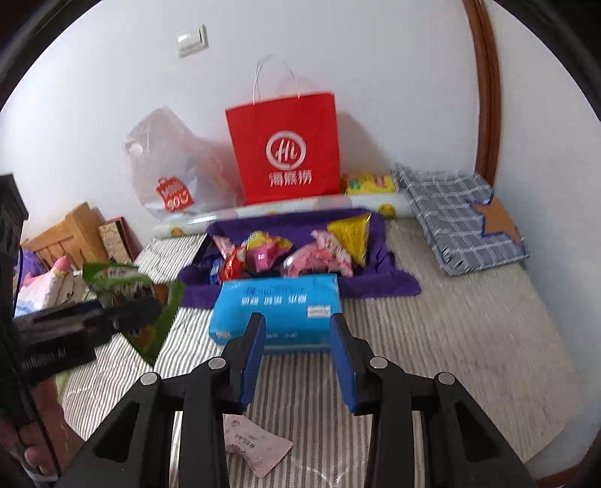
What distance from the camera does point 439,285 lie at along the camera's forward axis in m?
0.326

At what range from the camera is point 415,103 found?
1.458 ft

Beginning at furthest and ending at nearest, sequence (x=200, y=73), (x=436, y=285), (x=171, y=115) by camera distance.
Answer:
1. (x=200, y=73)
2. (x=171, y=115)
3. (x=436, y=285)

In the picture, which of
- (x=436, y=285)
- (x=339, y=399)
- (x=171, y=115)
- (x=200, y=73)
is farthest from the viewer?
(x=200, y=73)

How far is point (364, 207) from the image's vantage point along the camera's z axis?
45.9cm

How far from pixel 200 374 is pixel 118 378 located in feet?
1.120

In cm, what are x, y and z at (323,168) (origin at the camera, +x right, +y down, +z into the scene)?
(5.9, -20.0, 47.1)

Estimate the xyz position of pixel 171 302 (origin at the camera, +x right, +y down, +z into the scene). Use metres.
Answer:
(-0.091, 0.030, 0.148)

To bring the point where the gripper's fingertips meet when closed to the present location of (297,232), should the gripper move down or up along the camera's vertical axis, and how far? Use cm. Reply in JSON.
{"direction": "up", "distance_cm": 9.5}

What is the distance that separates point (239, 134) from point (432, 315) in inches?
19.50

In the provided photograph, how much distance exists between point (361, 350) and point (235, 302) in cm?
21.5

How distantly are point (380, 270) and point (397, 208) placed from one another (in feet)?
0.670

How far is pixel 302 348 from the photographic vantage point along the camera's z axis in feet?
0.885

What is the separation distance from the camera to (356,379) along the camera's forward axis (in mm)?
72

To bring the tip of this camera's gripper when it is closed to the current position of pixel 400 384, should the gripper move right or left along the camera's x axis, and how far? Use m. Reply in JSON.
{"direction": "right", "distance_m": 0.034}

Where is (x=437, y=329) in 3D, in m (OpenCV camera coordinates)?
(0.195, 0.095, 0.269)

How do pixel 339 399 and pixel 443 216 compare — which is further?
pixel 443 216

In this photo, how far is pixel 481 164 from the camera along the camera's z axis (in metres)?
0.486

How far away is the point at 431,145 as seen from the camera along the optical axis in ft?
1.677

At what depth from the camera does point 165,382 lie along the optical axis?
0.216 ft

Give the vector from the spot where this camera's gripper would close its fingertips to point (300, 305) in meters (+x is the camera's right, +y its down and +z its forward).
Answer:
(0.003, 0.014, 0.133)

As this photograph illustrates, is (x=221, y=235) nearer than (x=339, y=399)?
No

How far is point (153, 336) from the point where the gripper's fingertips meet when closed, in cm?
10.9

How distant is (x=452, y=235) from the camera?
14.12 inches

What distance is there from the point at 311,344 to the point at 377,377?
19.8 centimetres

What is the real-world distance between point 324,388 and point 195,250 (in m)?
0.399

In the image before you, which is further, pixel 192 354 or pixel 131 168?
pixel 131 168
